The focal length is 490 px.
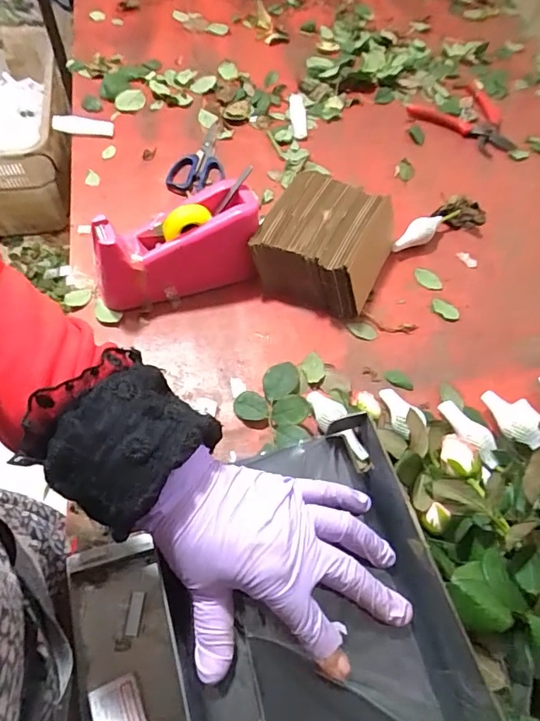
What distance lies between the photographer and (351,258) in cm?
56.2

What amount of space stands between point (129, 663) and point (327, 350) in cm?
37.1

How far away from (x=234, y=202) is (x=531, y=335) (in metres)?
0.399

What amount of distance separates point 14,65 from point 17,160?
89.4 centimetres

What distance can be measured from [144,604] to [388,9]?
1160 mm

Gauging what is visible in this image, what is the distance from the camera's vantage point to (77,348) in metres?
0.303

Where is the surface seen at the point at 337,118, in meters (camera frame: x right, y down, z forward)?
(0.113, -0.401, 0.810)

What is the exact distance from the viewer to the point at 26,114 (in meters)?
1.633

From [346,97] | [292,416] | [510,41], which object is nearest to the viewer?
[292,416]

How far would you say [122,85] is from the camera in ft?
2.646

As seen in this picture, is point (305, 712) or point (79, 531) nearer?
point (305, 712)

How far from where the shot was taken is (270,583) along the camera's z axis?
280mm

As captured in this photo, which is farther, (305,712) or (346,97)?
(346,97)

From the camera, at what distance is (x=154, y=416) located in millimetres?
283

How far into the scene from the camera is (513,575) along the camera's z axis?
379 millimetres

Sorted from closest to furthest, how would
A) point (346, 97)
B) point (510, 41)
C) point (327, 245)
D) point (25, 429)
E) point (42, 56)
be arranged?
point (25, 429)
point (327, 245)
point (346, 97)
point (510, 41)
point (42, 56)

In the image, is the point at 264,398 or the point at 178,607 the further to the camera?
the point at 264,398

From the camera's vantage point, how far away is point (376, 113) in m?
0.815

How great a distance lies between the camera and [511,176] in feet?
2.483

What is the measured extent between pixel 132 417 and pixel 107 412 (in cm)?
1.4

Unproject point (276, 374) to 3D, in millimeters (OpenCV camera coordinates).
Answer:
(8, 16, 560)

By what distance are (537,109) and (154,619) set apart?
94.3 centimetres

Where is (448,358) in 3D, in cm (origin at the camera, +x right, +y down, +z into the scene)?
(21.4, -0.2, 58.6)
